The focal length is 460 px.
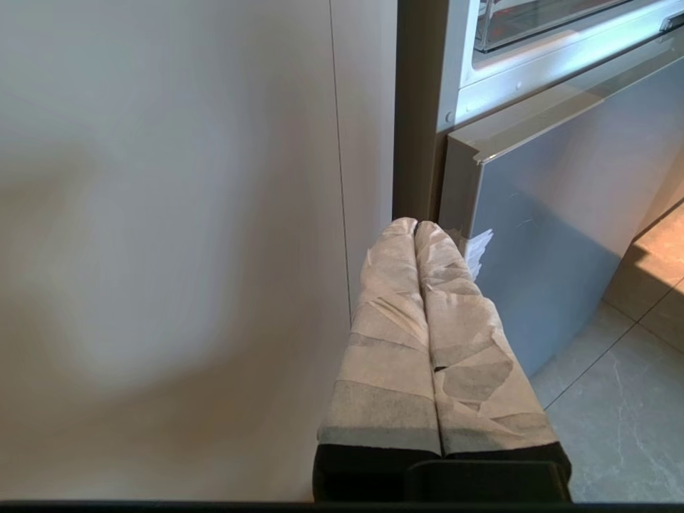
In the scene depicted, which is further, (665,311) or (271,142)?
(665,311)

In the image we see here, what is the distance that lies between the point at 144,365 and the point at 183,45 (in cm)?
28.7

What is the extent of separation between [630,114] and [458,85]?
0.943ft

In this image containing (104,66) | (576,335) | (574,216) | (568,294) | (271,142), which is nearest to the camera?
(104,66)

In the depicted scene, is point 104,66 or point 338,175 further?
point 338,175

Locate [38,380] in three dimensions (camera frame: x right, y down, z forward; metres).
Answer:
(-0.242, 0.100, 0.387)

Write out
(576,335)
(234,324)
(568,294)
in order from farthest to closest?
(576,335)
(568,294)
(234,324)

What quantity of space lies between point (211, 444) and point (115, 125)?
16.76 inches

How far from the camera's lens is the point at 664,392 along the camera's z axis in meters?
1.093

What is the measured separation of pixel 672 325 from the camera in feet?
4.005

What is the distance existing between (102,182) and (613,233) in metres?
0.842

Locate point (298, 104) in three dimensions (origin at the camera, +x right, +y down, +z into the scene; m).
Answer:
(-0.035, -0.121, 0.377)

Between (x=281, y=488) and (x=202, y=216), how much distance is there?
59.3cm

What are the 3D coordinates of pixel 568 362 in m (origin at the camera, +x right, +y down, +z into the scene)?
(0.573, 0.269, 1.159)

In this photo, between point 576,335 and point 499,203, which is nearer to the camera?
point 499,203

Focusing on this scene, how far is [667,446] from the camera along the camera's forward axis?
100.5 centimetres

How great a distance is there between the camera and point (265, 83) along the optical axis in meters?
0.349

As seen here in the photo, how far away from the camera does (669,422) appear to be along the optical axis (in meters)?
1.043

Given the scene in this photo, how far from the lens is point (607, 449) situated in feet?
3.289

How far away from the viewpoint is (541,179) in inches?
20.67

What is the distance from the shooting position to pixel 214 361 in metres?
0.499

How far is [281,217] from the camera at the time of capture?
439mm

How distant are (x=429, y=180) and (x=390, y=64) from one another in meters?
0.143
